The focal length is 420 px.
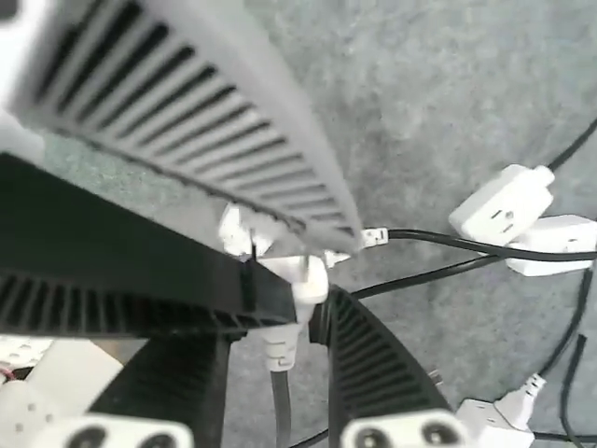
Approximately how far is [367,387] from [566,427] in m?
0.330

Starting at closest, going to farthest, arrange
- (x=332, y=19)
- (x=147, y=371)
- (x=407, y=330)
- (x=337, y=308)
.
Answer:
(x=147, y=371) → (x=337, y=308) → (x=332, y=19) → (x=407, y=330)

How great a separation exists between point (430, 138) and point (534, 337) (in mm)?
166

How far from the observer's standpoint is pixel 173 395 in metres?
0.080

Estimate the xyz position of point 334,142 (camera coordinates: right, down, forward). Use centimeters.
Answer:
(1.5, -4.5, 22.8)

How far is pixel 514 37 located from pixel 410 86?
0.060 meters

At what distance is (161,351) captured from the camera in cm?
9.1

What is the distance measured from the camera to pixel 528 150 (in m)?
0.247

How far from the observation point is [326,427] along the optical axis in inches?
11.56

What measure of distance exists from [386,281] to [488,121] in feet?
0.360

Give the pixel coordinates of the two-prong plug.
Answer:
(302,279)

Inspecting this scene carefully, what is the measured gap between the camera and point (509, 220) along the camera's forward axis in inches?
9.38

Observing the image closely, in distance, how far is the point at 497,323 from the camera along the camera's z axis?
0.939ft

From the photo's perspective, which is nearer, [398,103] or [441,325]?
[398,103]

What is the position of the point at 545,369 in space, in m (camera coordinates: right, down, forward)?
(0.172, 0.104, 0.304)

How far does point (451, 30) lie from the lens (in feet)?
0.716

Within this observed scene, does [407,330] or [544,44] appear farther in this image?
[407,330]

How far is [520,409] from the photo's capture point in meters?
0.293
